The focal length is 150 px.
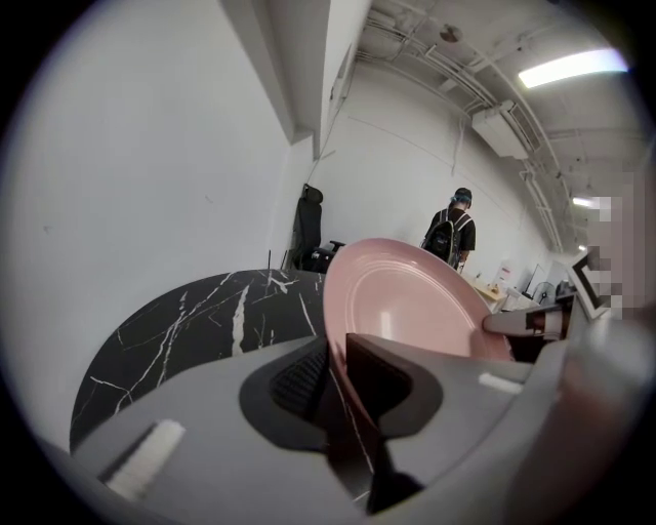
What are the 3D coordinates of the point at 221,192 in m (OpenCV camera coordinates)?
(-0.325, -0.199, 0.380)

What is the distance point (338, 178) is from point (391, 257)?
1693 millimetres

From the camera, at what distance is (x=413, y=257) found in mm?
192

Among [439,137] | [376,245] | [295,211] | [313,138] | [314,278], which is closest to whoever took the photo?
[376,245]

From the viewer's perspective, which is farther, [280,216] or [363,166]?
[363,166]

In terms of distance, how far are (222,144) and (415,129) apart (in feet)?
7.318

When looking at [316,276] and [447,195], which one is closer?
[316,276]

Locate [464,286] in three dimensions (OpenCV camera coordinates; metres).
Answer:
(0.191, 0.040, 0.176)

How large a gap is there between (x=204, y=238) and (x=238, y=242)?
0.236m

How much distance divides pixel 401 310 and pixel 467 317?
11.0 cm

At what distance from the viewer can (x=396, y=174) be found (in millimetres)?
1640

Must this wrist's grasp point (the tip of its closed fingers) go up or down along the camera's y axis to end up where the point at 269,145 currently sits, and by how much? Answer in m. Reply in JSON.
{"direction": "up", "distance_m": 0.570}

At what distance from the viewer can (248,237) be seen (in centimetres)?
68.7

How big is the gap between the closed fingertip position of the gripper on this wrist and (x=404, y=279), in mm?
106

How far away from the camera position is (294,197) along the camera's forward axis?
117.8cm

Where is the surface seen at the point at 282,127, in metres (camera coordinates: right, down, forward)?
(-0.249, -0.675, 0.626)

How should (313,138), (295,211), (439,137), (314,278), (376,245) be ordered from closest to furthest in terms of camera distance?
(376,245) < (314,278) < (313,138) < (295,211) < (439,137)

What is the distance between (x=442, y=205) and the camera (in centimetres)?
180.4

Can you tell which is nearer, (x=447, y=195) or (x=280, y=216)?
(x=280, y=216)

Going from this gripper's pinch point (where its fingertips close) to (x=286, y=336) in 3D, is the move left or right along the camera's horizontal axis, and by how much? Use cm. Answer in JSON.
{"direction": "left", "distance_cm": 8.9}

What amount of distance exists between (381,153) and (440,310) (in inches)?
77.17

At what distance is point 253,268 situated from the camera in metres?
0.864

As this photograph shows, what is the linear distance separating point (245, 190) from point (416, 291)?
639 mm

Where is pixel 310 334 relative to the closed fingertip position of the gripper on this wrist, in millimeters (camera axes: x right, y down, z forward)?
(-48, 94, 167)

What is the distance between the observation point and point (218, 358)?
171mm

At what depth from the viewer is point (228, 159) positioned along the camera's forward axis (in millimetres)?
348

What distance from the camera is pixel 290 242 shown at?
141.4 centimetres
